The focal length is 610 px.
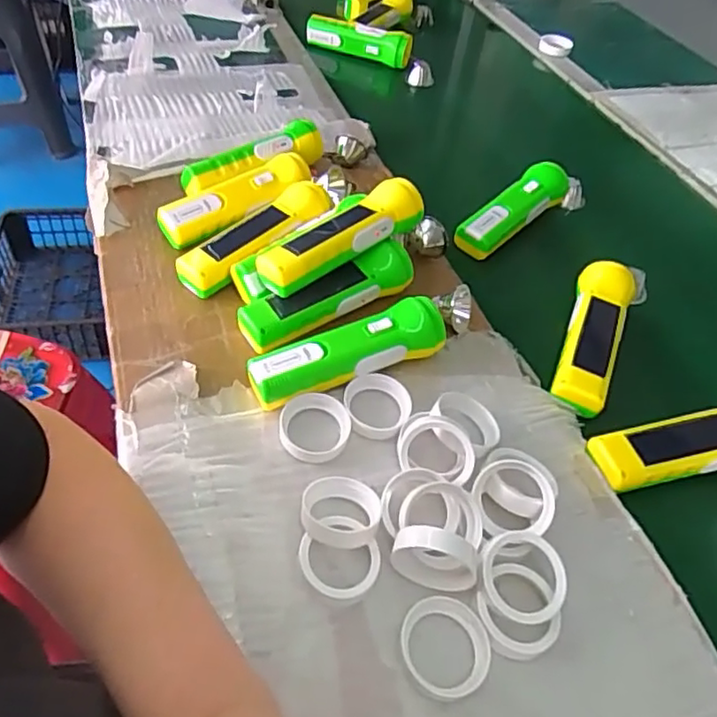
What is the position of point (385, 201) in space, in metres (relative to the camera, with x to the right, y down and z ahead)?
(0.024, -0.144, 0.544)

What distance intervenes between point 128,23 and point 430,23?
472 mm

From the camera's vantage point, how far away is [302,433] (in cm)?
46.7

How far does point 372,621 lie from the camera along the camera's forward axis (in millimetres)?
403

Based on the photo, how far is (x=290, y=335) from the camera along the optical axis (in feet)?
1.653

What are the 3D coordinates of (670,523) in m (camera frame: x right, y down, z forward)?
(0.240, 0.125, 0.505)

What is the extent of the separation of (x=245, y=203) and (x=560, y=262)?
1.169 ft

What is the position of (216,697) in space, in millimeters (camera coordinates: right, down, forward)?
(-65, 150, 287)

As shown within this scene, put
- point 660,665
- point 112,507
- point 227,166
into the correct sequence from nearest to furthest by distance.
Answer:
point 112,507 < point 660,665 < point 227,166

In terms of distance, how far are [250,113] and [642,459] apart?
554 mm

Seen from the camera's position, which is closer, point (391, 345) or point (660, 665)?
point (660, 665)

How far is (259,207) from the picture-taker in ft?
1.879

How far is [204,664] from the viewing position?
0.298 metres

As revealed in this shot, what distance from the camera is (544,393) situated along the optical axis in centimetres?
52.6

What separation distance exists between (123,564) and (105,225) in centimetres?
36.0

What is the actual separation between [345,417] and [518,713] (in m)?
0.209

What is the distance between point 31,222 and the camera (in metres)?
1.273

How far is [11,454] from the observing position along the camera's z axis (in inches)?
11.88

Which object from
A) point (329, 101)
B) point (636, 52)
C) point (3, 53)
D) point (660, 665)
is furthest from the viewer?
point (3, 53)

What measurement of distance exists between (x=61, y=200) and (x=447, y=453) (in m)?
1.340

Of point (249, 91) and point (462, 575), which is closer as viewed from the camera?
point (462, 575)

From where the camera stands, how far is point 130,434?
0.449 meters

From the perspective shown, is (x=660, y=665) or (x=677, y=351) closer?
(x=660, y=665)
